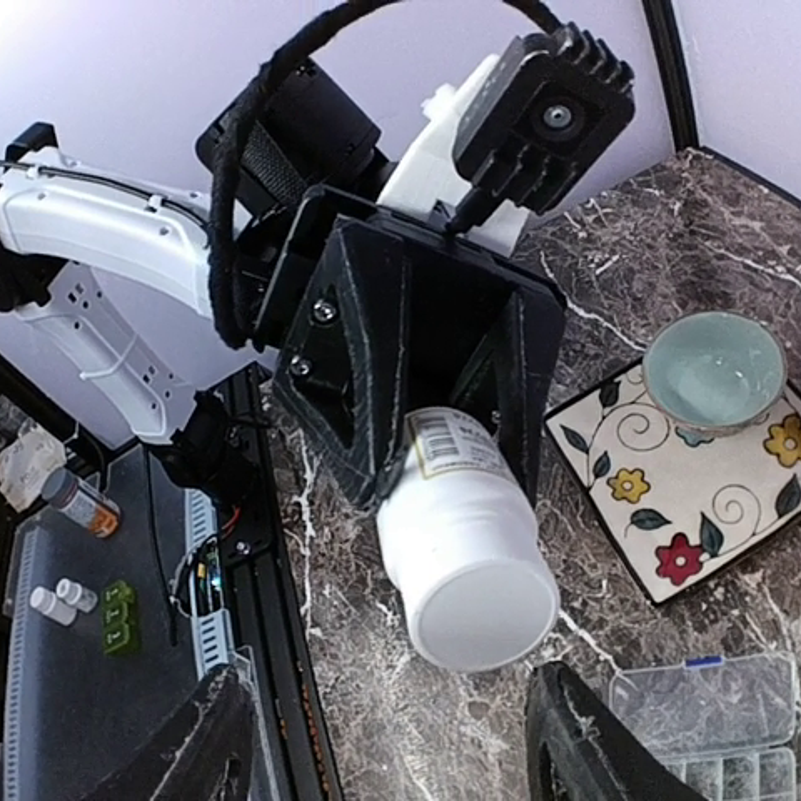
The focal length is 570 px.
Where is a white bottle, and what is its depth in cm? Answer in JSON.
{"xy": [456, 524], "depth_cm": 10.3}
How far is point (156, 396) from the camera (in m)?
0.496
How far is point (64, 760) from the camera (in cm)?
50.0
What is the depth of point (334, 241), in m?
0.158
